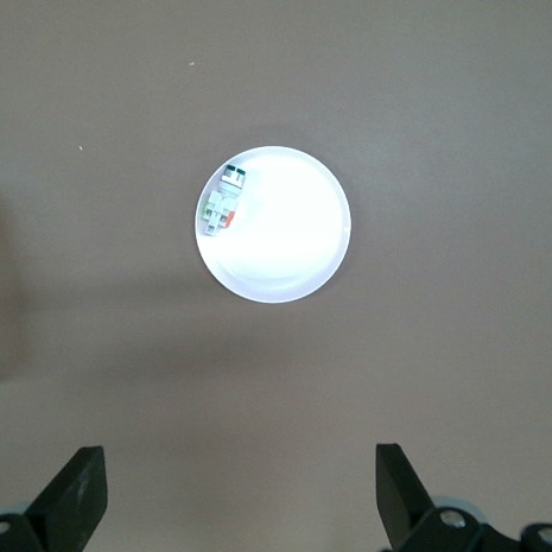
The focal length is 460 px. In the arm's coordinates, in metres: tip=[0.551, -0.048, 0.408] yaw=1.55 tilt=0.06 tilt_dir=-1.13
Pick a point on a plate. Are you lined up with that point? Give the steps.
Plate: pixel (283, 246)
Spot straight below the gripper: (276, 287)
Offset right in the picture ≈ 0.008 m
Offset up in the picture ≈ 0.051 m
Picture right, in the arm's axes = (cos(yaw), sin(yaw)) = (cos(1.55), sin(1.55)) = (0.021, 1.000)
Picture up, in the arm's axes = (-sin(yaw), cos(yaw)) = (-1.000, 0.021)
Move = offset right · picture right + offset up · picture up = 0.008 · (0.021, 1.000) + 0.051 · (-1.000, 0.021) = (-0.051, 0.009) m
New position = tip + move = (0.551, -0.048) + (-0.051, 0.009) = (0.500, -0.039) m
Length of the move = √((-0.051)² + 0.009²) = 0.052 m
Lined up (within 0.02 m)? 0.052 ≥ 0.02, so no
